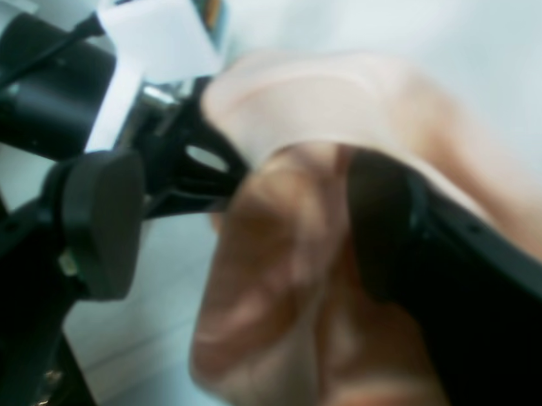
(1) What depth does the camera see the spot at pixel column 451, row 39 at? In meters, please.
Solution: about 0.226 m
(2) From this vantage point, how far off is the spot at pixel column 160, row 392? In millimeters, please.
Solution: about 242 mm
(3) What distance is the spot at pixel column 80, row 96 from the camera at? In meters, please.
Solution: about 0.160 m
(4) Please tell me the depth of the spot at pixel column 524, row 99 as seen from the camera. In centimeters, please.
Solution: about 20.6 cm
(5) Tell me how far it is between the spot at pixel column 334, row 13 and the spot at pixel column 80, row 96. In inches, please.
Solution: about 7.4 in
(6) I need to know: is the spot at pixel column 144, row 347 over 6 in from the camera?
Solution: yes
